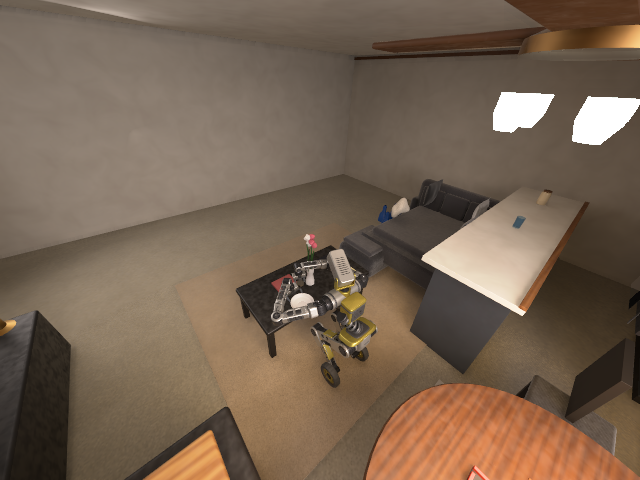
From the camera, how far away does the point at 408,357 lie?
7.435ft

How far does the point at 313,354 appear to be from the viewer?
7.390 ft

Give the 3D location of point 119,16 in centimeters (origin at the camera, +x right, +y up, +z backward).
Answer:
(-225.6, 251.4, -264.0)

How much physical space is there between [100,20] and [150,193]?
2.198 metres

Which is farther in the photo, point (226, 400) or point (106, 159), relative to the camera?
point (106, 159)

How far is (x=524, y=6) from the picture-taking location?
45.0 centimetres

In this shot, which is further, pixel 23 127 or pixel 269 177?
pixel 269 177

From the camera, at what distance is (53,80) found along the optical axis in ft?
9.254

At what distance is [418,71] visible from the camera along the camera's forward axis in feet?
14.425

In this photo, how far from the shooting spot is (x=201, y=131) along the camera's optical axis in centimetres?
404.2

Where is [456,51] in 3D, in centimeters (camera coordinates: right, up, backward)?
(224.7, 310.3, -386.3)

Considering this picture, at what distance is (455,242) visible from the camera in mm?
2176

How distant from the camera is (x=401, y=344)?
7.798ft

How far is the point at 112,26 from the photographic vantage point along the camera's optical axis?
2.919 meters

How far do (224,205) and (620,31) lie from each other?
5.034 metres

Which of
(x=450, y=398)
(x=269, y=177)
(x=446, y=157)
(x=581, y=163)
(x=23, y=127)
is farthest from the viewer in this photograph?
(x=269, y=177)

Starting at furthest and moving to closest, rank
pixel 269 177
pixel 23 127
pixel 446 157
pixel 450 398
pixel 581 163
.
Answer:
pixel 269 177 > pixel 446 157 > pixel 581 163 > pixel 23 127 > pixel 450 398

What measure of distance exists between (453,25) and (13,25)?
4.593 meters

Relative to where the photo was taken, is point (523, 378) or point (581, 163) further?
point (581, 163)

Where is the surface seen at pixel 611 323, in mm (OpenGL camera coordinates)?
(3377, -967, -2719)

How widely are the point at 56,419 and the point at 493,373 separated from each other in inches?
137.57

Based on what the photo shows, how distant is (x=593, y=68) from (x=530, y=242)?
261.8cm

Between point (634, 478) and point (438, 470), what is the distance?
0.886 meters
